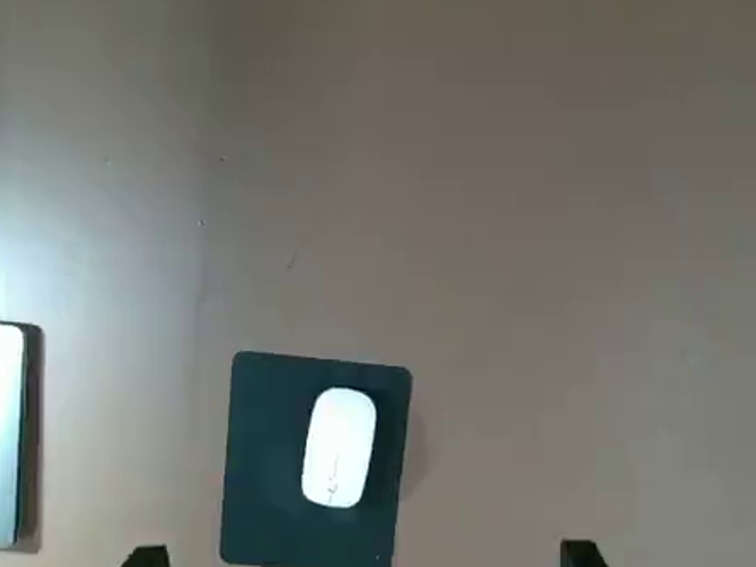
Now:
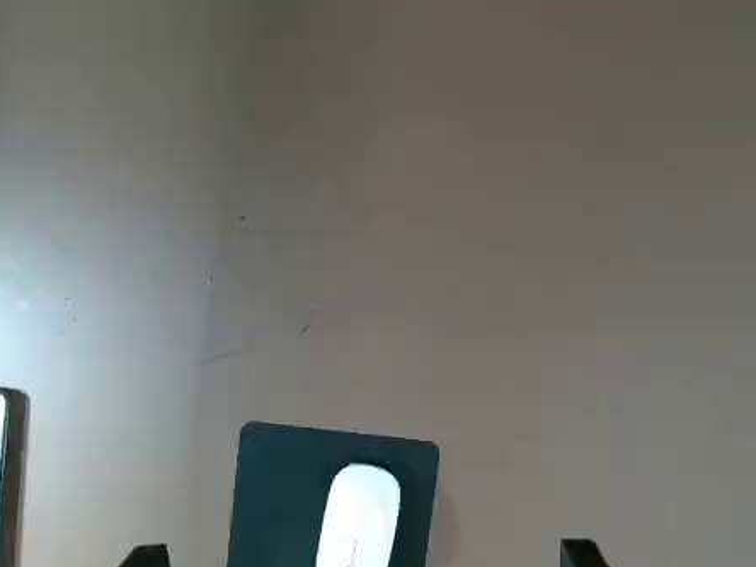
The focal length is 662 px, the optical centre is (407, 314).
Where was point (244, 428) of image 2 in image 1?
[235, 356]
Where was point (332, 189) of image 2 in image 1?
[309, 136]
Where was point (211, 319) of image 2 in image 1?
[203, 257]
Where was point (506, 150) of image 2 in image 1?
[470, 96]
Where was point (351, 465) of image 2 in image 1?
[331, 389]
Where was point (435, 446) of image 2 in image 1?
[407, 372]
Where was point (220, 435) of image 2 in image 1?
[215, 360]
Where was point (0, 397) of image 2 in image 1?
[18, 331]
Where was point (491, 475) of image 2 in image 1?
[459, 397]
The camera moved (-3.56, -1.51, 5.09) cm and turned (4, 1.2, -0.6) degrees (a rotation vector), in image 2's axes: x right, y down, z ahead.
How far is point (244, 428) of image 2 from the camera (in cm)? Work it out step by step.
Same point in image 1: (235, 356)
Lens distortion: small
Corrected for the turn = (235, 356) rotated by (-4, -1.2, 0.6) degrees = (218, 401)
Shift in y = 401 − 428 = -27 px
Pixels from centre = 401 − 314 = 87 px
Depth = (focal length × move down − pixels from centre × move ahead) ÷ shift = (662 × (-1.51) − 87 × 5.09) ÷ (-27) = (-999.62 − 442.83) ÷ (-27) = -1442.45 ÷ (-27) = 53.4 cm
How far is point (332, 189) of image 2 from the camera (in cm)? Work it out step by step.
Same point in image 1: (309, 136)
Lens distortion: small
Corrected for the turn = (309, 136) rotated by (-4, -1.2, 0.6) degrees = (298, 183)
Shift in x = 298 − 332 = -34 px
Pixels from centre = 298 − 407 = -109 px
Depth = (focal length × move right − pixels from centre × move ahead) ÷ shift = (662 × (-3.56) − (-109) × 5.09) ÷ (-34) = (-2356.72 − (-554.81)) ÷ (-34) = -1801.91 ÷ (-34) = 53.0 cm
